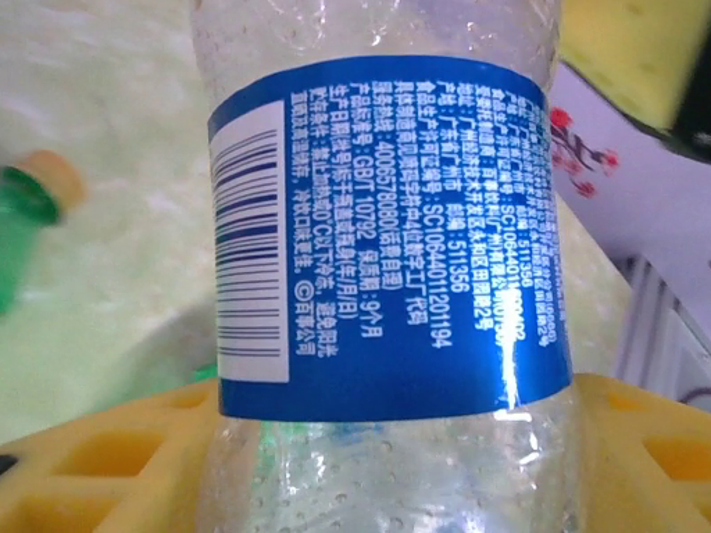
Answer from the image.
Prompt: Report the depth value at the blue label.
Response: 61 mm.

Prompt: Edge to edge, how wide is the blue label?
Response: 46 mm.

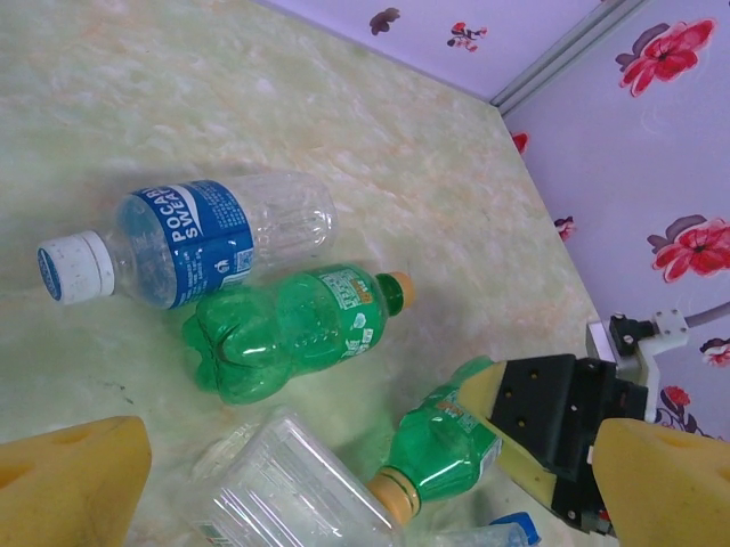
Prompt: Report the depth value at the green bottle at 259,336.
Response: 223 mm.

Prompt: Edge to edge, how wide is the green bottle at 259,336?
Response: 55 mm.

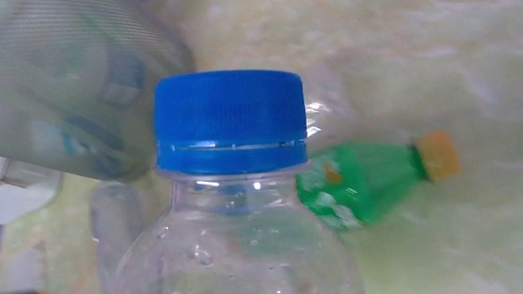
Prompt: Report the depth value at the orange cap at 435,146.
Response: 219 mm.

